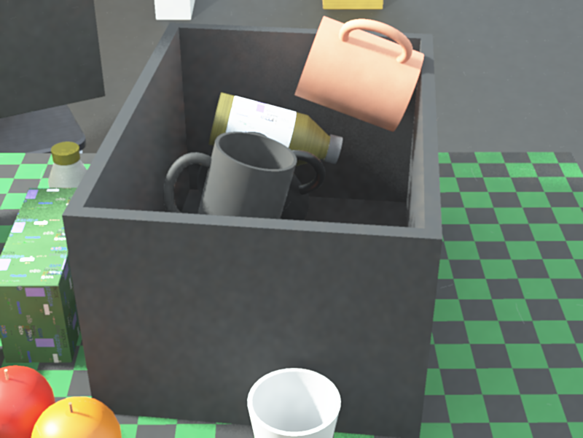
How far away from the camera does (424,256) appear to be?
72.3 cm

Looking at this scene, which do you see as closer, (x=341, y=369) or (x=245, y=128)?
(x=341, y=369)

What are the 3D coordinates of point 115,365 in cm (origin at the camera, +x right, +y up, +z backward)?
(-15.6, -13.0, -82.4)

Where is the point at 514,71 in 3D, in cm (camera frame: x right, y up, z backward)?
(86.4, 57.0, -360.2)

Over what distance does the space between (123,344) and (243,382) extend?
0.110 m

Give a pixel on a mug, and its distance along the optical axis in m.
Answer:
[361,71], 0.948 m

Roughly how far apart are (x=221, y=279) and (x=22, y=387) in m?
0.204

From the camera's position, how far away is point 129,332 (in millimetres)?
800

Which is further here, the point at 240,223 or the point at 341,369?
the point at 341,369

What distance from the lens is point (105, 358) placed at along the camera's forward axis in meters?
0.820

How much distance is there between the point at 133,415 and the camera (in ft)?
2.814

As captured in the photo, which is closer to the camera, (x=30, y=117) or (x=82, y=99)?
(x=82, y=99)

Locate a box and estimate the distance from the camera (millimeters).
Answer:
[38, 283], 864 millimeters

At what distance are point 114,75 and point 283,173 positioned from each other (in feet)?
9.407

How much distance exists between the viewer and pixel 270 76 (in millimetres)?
1077

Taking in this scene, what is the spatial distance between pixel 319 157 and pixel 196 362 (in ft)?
0.971

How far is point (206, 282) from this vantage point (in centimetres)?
76.0

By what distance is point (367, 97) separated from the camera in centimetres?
95.6

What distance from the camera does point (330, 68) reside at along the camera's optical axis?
37.35 inches
